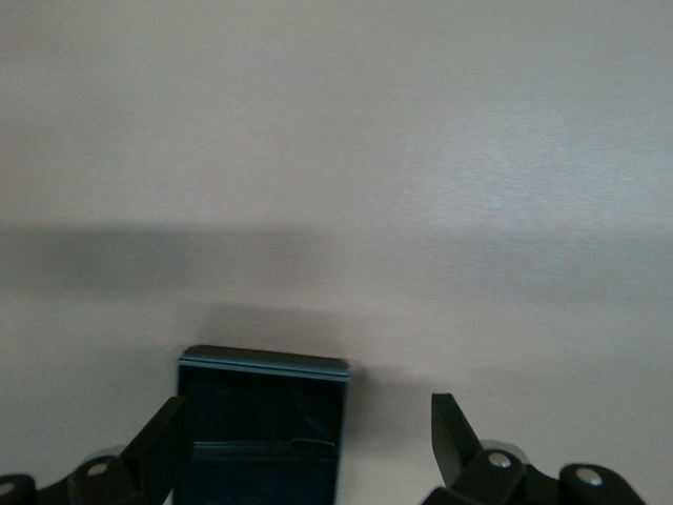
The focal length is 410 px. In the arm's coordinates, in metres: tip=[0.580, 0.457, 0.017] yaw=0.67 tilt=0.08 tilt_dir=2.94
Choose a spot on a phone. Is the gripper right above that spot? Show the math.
Phone: pixel (264, 431)
Going straight down, the gripper lands at: (313, 399)
Gap right in the picture ≈ -0.021 m
Gap up in the picture ≈ -0.014 m
Picture right, in the arm's axes = (cos(yaw), sin(yaw)) = (cos(0.67), sin(0.67)) = (0.784, 0.621)
Picture up, in the arm's axes = (-sin(yaw), cos(yaw)) = (-0.621, 0.784)
Move = gap right × picture right + gap up × picture up = -0.021 × (0.784, 0.621) + (-0.014) × (-0.621, 0.784) = (-0.008, -0.024) m
Goal = tip + move = (0.580, 0.457) + (-0.008, -0.024) = (0.572, 0.433) m
Distance to move = √((-0.008)² + (-0.024)²) = 0.025 m
Lined up (within 0.02 m)? 0.025 ≥ 0.02, so no
